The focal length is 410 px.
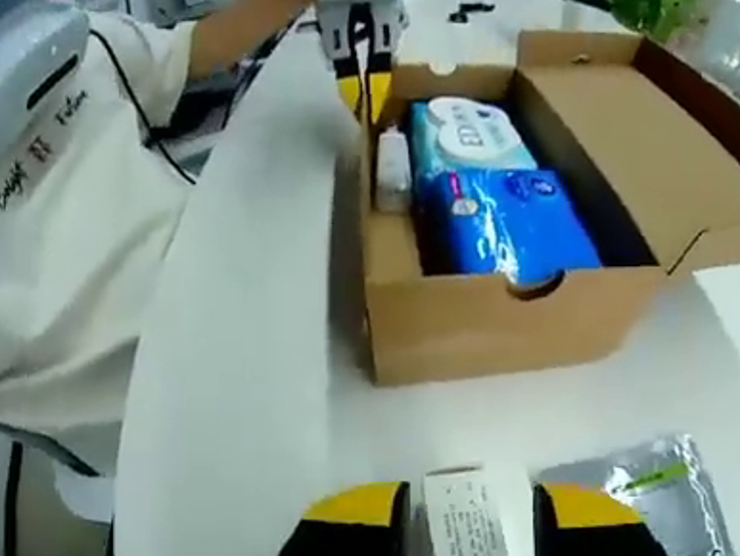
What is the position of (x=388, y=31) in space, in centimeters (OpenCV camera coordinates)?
(0.6, -23.9, 34.1)

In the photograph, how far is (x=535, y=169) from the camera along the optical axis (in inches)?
11.29

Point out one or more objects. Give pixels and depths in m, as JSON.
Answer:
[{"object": "foil packet", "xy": [656, 499], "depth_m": 0.167}]

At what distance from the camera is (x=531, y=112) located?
0.33 meters

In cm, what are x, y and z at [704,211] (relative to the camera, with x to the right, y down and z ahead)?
(21.0, -4.8, 19.1)

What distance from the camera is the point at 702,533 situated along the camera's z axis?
142 mm

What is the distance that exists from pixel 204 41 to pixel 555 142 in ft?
1.60

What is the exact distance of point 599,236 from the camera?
9.20 inches

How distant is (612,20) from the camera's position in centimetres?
57.5

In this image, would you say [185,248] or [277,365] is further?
[185,248]

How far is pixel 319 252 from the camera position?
32.6 centimetres

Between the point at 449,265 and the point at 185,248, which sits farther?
the point at 185,248

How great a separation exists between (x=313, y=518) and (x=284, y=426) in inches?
6.11

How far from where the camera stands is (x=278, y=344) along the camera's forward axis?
27.0cm

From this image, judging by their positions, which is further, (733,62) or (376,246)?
(733,62)

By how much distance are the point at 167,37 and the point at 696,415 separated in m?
0.73

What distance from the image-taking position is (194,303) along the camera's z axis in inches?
11.84

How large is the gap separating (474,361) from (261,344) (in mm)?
145
